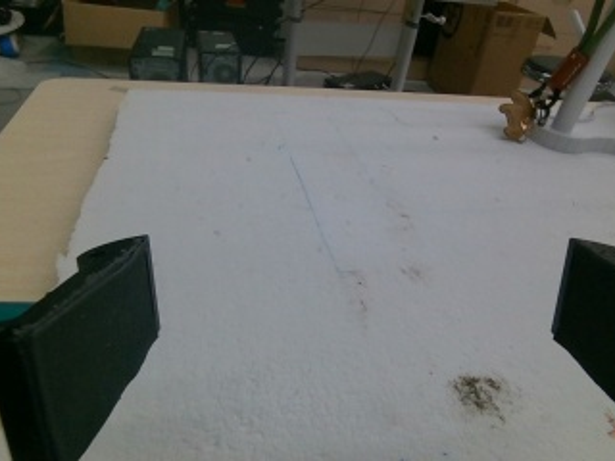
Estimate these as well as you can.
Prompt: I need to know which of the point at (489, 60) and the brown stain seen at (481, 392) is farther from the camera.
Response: point at (489, 60)

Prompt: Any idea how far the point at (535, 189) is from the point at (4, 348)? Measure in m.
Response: 0.36

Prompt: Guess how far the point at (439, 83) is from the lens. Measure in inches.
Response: 98

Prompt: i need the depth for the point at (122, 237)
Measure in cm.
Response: 23

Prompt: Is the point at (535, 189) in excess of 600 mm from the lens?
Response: No

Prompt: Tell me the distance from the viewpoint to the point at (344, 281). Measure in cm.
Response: 22

